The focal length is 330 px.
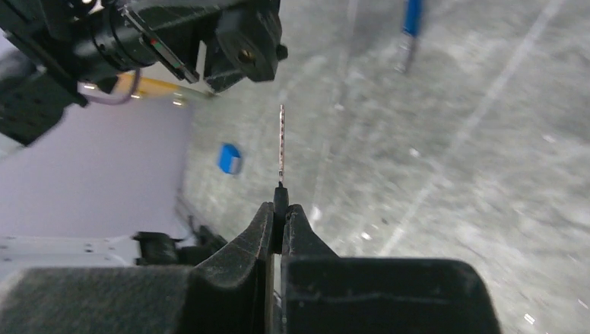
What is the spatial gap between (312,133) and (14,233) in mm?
681

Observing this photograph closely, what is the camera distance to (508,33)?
9.02 inches

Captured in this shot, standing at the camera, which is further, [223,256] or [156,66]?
[156,66]

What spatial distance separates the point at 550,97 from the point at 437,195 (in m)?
0.100

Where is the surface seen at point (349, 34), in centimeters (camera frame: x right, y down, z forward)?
(6.0, -14.5, 36.2)

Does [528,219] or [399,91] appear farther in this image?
[399,91]

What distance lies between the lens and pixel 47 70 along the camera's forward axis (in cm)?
28.7

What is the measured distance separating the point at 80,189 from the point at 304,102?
581 millimetres

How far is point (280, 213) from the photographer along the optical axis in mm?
127

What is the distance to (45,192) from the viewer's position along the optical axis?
27.02 inches

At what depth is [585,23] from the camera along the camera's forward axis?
0.194 meters

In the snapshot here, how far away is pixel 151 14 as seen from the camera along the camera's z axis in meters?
0.230

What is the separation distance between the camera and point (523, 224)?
214mm

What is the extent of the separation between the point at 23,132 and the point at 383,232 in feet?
1.160

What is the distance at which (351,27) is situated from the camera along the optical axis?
1.180 feet

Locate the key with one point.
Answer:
[282,143]

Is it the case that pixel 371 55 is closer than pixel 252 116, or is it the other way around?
pixel 371 55

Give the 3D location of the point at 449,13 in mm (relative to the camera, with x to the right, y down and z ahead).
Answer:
(126, -125, 266)
